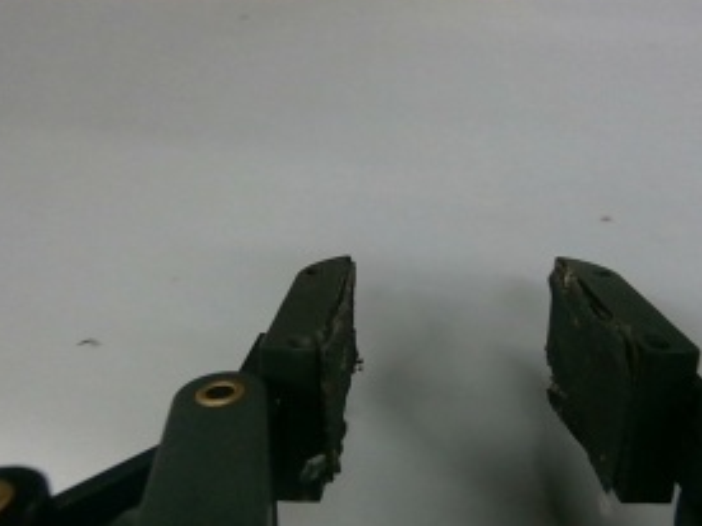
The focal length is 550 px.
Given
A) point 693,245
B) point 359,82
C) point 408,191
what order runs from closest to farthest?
point 693,245 → point 408,191 → point 359,82

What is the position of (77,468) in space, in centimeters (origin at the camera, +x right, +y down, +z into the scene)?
(-5.6, 4.3, 12.0)

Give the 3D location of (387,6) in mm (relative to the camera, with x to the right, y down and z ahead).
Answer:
(13, -90, 193)

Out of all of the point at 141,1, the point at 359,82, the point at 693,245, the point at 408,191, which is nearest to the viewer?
the point at 693,245

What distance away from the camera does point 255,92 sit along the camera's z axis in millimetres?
180

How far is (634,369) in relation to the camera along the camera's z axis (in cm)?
6.6

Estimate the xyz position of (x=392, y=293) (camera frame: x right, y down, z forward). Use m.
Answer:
(0.010, 0.007, 0.131)

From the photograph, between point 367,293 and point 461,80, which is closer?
point 367,293

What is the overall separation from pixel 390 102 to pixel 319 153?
28 millimetres

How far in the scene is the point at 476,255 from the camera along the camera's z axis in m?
0.132

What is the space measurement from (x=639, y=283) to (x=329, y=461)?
0.085m

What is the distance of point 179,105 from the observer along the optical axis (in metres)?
0.184

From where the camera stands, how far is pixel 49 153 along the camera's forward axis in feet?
0.600

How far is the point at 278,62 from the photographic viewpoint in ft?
0.613

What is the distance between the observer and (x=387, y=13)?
0.190 meters

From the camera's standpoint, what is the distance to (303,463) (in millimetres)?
75

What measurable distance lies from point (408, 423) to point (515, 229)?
54 millimetres

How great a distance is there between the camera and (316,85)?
0.580ft

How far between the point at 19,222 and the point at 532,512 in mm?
157

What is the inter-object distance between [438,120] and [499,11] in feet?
0.178

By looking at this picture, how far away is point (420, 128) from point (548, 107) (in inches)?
1.45

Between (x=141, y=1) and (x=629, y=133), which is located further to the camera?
(x=141, y=1)

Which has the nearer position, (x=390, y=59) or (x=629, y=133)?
(x=629, y=133)
